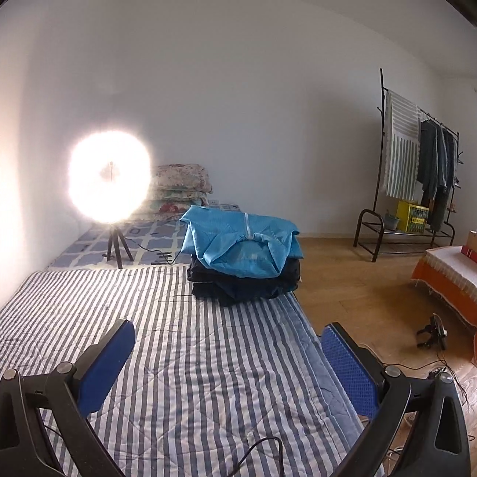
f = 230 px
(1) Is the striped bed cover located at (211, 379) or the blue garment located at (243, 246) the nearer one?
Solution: The striped bed cover
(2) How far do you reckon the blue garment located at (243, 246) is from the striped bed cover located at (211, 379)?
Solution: 31.9 centimeters
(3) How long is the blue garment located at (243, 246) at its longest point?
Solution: 31.3 centimeters
